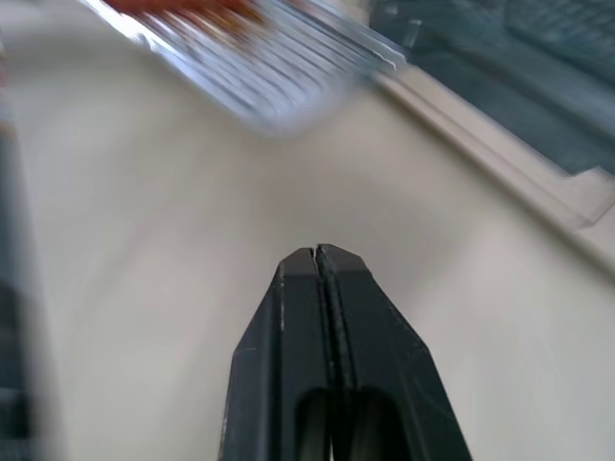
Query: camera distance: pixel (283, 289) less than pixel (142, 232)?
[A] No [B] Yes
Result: B
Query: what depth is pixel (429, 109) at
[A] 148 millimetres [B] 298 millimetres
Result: B
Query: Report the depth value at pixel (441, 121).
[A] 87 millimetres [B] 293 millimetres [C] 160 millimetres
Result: B
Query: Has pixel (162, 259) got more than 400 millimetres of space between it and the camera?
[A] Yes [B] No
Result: B
